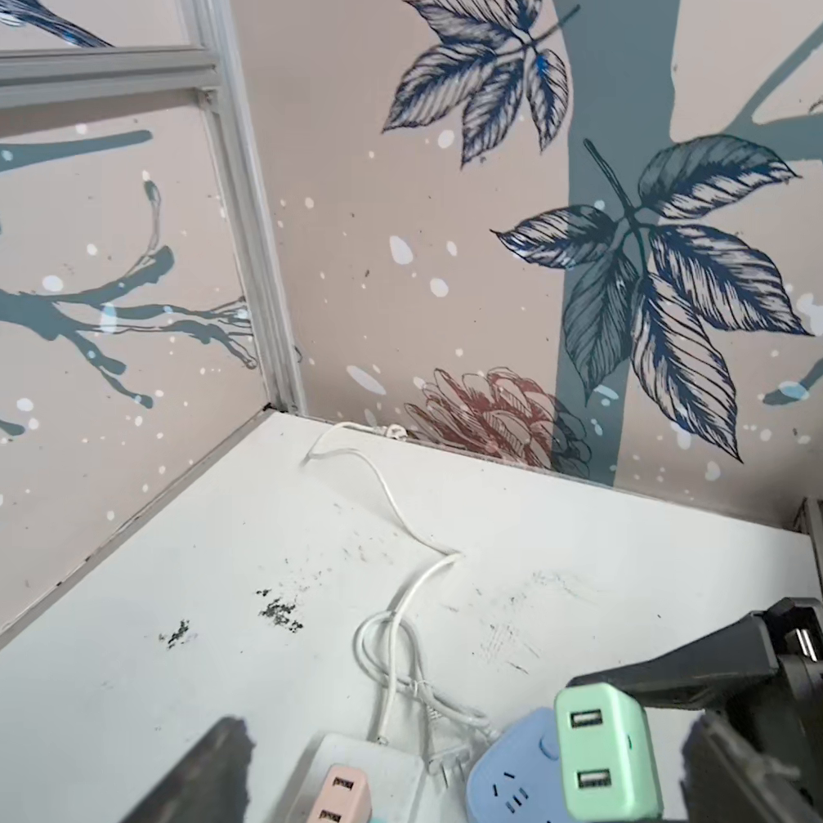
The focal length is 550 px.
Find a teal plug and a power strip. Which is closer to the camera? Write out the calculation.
Teal plug: pixel (601, 720), depth ≈ 20.1 cm
Power strip: pixel (394, 771), depth ≈ 38.3 cm
Depths: 20.1 < 38.3
Closer: teal plug
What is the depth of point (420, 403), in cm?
78.4
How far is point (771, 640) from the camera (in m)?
0.230
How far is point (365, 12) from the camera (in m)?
0.541
